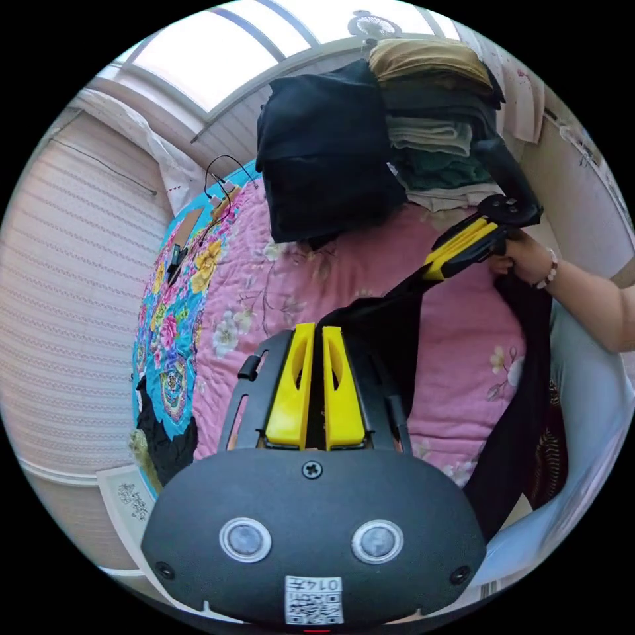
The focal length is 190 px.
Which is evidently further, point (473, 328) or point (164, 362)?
point (164, 362)

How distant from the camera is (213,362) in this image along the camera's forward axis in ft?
1.666

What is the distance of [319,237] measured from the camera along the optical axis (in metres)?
0.438

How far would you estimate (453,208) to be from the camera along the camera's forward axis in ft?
1.004

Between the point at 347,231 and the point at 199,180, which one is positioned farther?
the point at 199,180

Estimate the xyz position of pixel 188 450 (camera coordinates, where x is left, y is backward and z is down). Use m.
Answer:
(0.507, -0.514, 0.486)

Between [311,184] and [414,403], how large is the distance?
42.5 centimetres

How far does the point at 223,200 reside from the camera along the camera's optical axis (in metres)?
0.770

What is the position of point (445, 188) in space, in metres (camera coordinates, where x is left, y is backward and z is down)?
(-0.285, -0.295, -0.307)

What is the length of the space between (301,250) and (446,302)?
14.19 inches

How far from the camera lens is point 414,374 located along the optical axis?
0.946 ft

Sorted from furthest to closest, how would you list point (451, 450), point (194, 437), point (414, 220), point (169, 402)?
point (169, 402) → point (194, 437) → point (414, 220) → point (451, 450)

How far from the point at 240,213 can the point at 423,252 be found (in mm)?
740

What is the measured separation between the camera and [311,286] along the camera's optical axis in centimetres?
42.5

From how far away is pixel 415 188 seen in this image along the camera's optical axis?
32.5 cm

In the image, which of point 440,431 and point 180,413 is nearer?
point 440,431

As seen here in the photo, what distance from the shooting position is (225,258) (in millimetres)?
626

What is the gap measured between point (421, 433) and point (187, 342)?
798mm

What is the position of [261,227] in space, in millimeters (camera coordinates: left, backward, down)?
(198, -571, -331)

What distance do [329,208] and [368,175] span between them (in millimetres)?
95

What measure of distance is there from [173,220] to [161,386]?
152.4cm

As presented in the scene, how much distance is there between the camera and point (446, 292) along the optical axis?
0.292 m

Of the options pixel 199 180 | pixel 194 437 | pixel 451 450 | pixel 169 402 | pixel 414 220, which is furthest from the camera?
pixel 199 180
